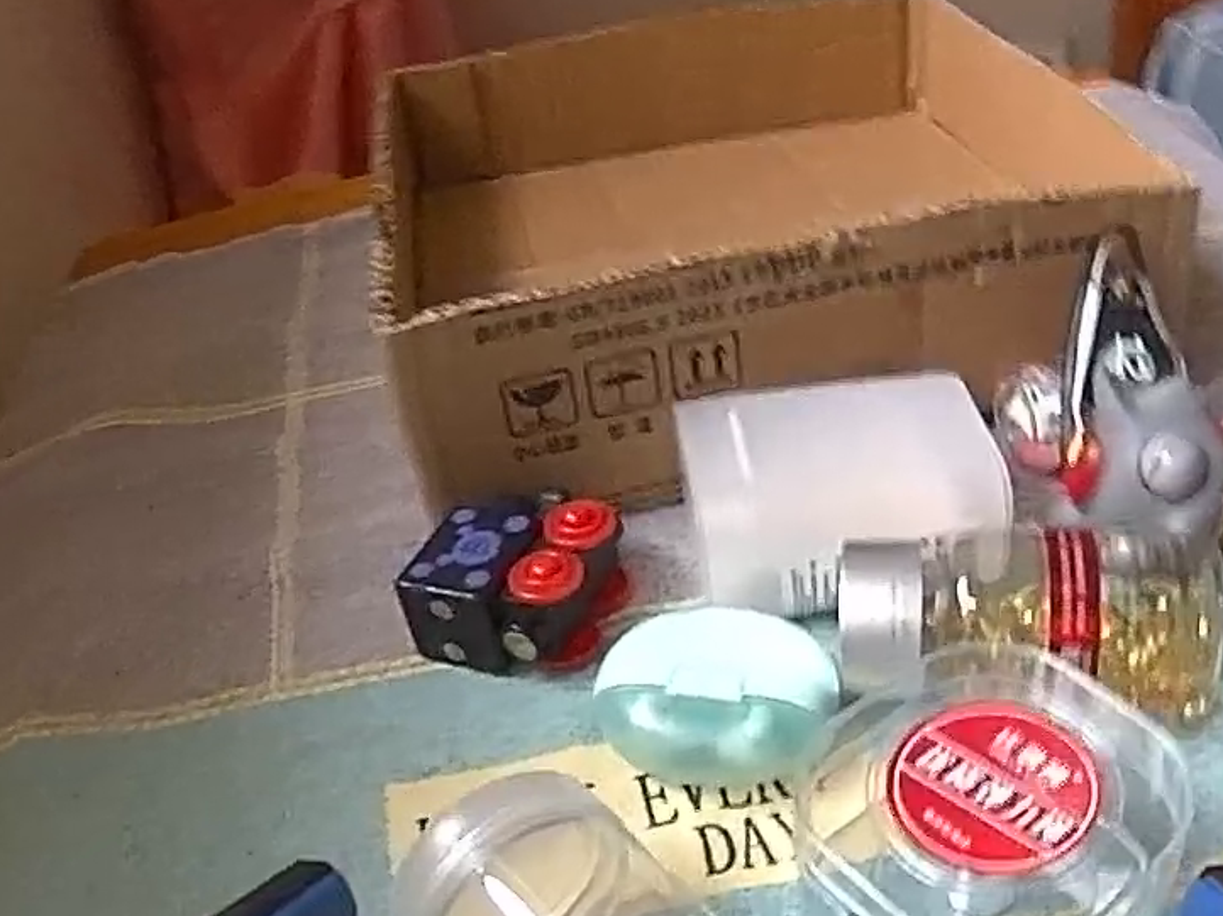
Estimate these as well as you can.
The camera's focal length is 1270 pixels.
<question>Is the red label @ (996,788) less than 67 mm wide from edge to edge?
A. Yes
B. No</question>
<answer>A. Yes</answer>
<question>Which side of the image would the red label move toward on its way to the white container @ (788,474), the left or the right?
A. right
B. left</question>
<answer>B. left</answer>
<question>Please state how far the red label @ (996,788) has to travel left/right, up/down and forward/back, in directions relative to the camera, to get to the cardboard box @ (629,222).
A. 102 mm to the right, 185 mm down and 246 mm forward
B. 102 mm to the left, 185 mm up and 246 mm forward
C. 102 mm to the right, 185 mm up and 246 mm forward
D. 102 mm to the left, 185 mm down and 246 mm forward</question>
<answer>B. 102 mm to the left, 185 mm up and 246 mm forward</answer>
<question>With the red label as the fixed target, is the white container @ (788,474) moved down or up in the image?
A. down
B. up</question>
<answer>A. down</answer>
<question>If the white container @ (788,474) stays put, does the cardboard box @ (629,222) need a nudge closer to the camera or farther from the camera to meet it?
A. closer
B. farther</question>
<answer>A. closer</answer>
